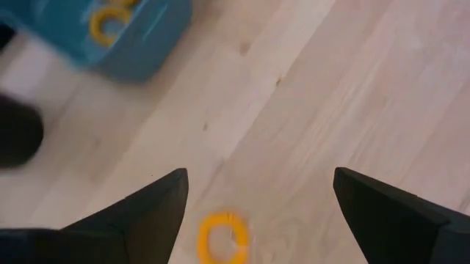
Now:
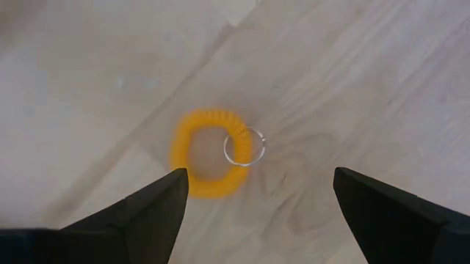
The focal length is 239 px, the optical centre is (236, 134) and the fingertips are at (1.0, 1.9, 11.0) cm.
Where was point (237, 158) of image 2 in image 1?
[239, 242]
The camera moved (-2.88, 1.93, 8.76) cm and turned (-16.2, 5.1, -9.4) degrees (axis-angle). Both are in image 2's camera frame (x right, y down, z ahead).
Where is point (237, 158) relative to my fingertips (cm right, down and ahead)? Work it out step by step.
Same point in image 1: (239, 242)
Lens distortion: small
With the camera's turn undone = (239, 242) rotated by (16.2, -5.1, 9.4) degrees = (207, 166)
Disparity in x = 207 − 237 = -30 px
Pixels from centre = 207 − 236 = -29 px
Depth = (focal length × move right − pixels from centre × move ahead) / disparity = (239 × (-2.88) − (-29) × 8.76) / (-30) = (-688.32 − (-254.04)) / (-30) = -434.28 / (-30) = 14.5 cm
Right of the camera = (x − centre x) × depth / focal length = (237 − 236) × 14.5 / 239 = 0.1 cm
Down from the camera = (y − centre y) × depth / focal length = (158 − 134) × 14.5 / 239 = 1.5 cm
Offset = (right, down, depth) − fingertips = (0.1, 1.5, 14.5) − (1.0, 1.9, 11.0) = (-0.9, -0.4, 3.5) cm
Between the fingers? no
